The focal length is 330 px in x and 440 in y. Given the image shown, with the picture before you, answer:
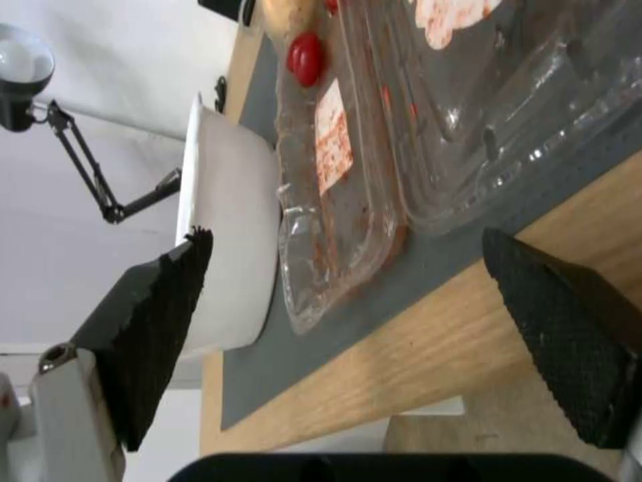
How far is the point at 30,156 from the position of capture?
0.921m

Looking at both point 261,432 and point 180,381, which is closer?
point 261,432

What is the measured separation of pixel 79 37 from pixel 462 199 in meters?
0.992

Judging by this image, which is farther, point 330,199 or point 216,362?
point 216,362

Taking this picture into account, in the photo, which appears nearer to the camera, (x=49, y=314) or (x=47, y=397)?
(x=47, y=397)

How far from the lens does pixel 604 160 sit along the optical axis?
9.8 centimetres

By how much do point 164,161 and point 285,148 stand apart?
3.162 ft

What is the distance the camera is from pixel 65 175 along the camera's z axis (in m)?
0.967

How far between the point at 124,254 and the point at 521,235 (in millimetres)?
1173

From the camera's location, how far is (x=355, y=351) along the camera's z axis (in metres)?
0.206

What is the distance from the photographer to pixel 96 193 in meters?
0.863

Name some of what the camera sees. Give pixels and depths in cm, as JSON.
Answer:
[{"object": "trays", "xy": [334, 167], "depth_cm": 21.6}]

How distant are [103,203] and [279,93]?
0.827 meters

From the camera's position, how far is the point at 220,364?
518 millimetres

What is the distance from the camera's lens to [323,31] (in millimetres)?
274

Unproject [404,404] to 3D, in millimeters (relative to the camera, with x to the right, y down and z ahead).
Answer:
(42, 62, 165)

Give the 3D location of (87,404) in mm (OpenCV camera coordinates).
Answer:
(-46, 24, 63)

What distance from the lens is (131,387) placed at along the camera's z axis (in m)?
0.078
